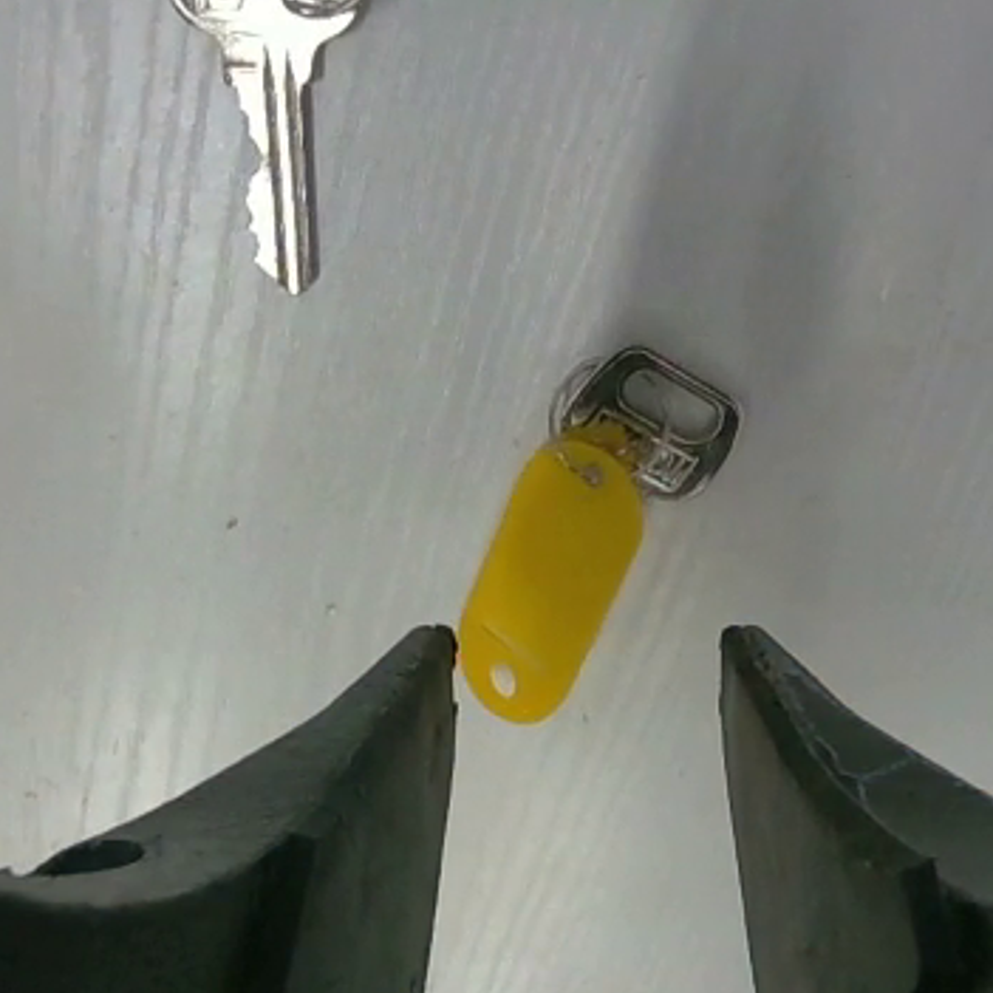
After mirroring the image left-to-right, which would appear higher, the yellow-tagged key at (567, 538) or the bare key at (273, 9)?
the bare key
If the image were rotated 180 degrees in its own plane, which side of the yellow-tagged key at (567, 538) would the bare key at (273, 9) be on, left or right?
right
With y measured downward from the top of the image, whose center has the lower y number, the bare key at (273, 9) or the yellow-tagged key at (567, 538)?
the bare key
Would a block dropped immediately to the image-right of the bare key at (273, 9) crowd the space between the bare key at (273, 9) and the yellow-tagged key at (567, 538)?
yes
